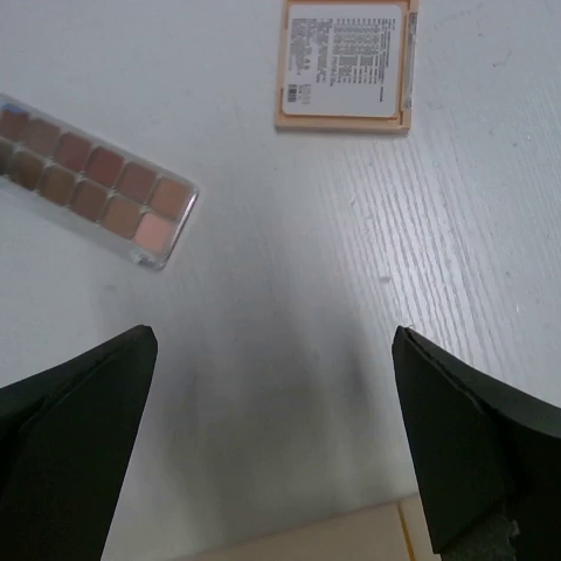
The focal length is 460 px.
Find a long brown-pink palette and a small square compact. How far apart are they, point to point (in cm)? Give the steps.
Long brown-pink palette: pixel (83, 180), depth: about 25.4 cm
Small square compact: pixel (347, 64), depth: about 23.2 cm
Offset in the image plane: about 15.4 cm
Depth offset = 25.4 - 23.2 = 2.2 cm
Straight-line distance = sqrt(offset in the image plane^2 + depth offset^2) = sqrt(15.4^2 + 2.2^2) = 15.6 cm
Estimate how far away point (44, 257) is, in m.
0.261
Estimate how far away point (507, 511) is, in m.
0.073
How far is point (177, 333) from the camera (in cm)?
25.1
